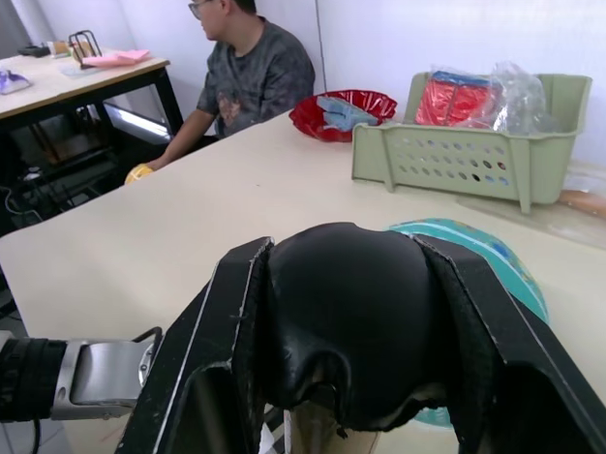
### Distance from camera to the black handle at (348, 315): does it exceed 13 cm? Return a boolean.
False

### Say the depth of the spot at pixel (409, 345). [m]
About 0.06 m

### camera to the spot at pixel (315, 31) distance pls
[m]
About 1.04 m

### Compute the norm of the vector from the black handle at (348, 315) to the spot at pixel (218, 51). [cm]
About 149 cm

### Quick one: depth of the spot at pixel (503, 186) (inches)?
About 21 in

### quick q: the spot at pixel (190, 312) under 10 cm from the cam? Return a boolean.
True

